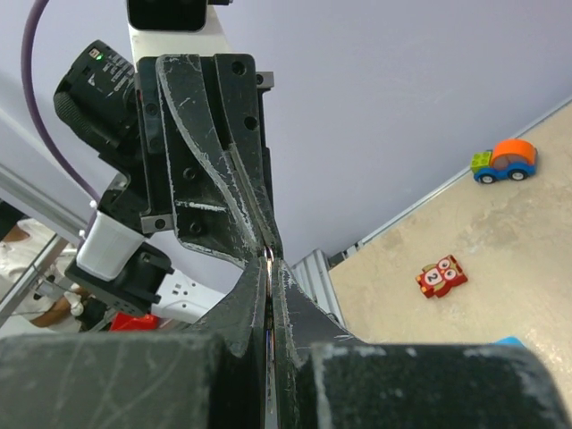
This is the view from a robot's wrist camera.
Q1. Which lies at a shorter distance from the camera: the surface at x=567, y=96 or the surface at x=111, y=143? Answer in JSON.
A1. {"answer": "surface at x=111, y=143"}

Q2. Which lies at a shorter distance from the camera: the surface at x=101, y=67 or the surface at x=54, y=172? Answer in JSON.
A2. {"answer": "surface at x=101, y=67"}

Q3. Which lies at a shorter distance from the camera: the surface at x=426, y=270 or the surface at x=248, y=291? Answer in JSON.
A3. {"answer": "surface at x=248, y=291"}

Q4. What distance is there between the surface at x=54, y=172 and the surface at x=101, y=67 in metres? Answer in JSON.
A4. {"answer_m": 0.569}

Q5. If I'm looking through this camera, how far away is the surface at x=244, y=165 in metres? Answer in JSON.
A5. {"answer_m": 0.181}

